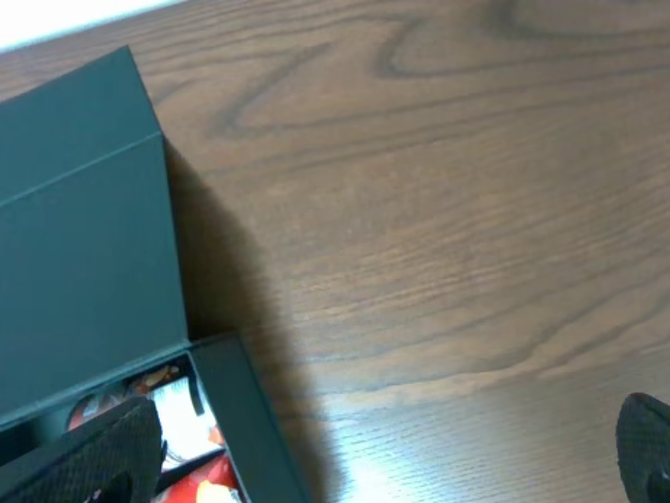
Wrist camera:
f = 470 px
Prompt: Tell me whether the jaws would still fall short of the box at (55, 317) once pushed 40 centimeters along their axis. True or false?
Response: false

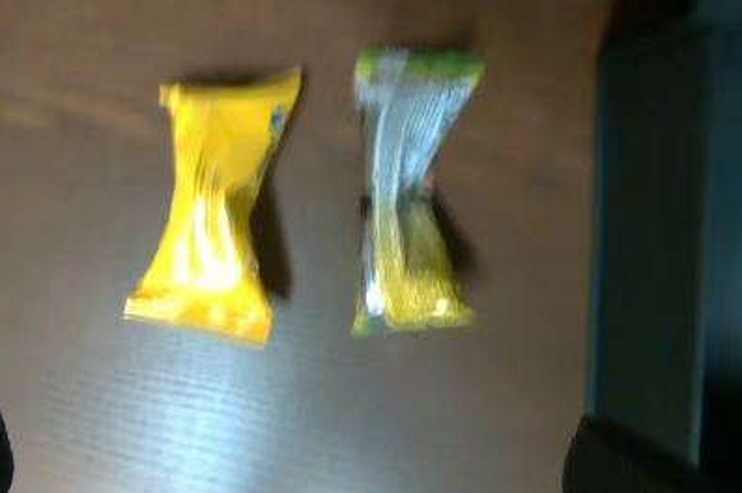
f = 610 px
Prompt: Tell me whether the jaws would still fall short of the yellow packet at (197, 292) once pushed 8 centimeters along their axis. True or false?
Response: true

